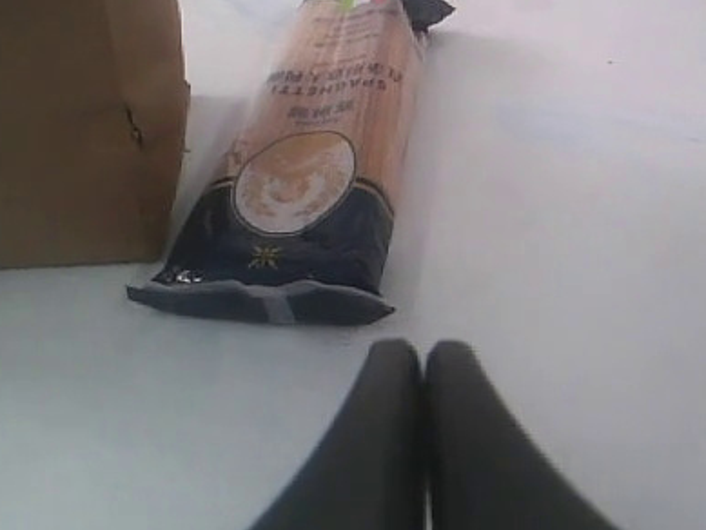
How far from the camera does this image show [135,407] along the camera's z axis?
32.4 cm

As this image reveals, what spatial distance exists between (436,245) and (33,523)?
0.19m

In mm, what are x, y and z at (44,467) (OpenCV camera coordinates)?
(-99, 64, 305)

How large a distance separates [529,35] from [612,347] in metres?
0.27

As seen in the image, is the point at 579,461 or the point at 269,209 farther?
the point at 269,209

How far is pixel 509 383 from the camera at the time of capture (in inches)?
13.13

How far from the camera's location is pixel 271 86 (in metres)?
0.45

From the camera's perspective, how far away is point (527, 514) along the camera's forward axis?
0.08 m

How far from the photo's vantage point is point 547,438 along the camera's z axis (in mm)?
315

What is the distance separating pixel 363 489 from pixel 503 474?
0.042ft

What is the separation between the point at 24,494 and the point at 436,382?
23.0 centimetres

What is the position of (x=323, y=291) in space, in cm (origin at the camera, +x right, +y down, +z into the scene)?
(-1.1, 1.0, 33.6)

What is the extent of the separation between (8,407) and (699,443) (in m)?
0.24

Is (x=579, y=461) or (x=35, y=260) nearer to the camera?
(x=579, y=461)

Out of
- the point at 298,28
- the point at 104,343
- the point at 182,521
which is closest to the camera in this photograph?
the point at 182,521

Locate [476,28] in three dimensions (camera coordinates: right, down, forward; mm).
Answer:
(78, -151, 555)

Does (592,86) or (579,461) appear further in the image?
(592,86)

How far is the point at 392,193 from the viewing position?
390mm

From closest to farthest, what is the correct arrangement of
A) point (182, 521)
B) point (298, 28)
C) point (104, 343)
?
point (182, 521), point (104, 343), point (298, 28)

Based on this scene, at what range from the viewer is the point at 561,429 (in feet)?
1.04

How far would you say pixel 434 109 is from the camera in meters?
0.48

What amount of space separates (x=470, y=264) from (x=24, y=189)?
0.18 meters

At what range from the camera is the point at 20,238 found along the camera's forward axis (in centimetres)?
36.7
